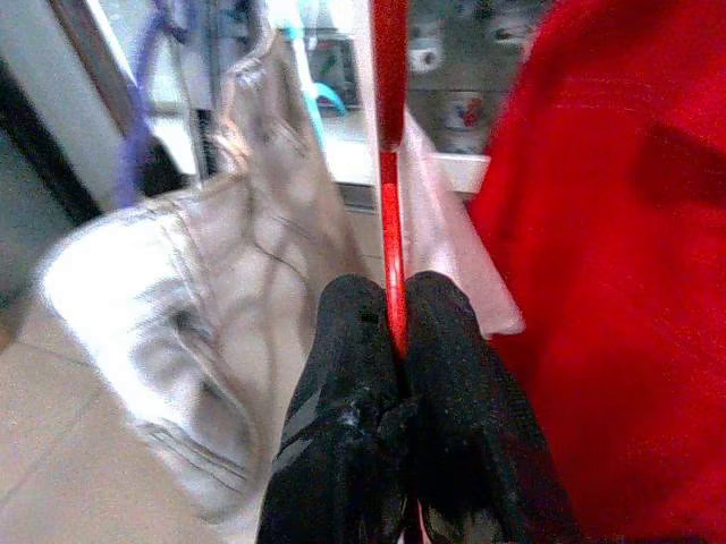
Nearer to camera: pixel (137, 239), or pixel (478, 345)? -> pixel (478, 345)
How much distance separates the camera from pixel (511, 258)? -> 0.304 metres
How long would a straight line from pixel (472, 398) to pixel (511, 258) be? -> 0.257 metres
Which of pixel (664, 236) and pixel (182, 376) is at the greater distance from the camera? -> pixel (664, 236)
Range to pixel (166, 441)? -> 0.148 metres
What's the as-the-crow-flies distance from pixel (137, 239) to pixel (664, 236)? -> 0.216 metres
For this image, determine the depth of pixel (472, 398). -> 0.060 metres
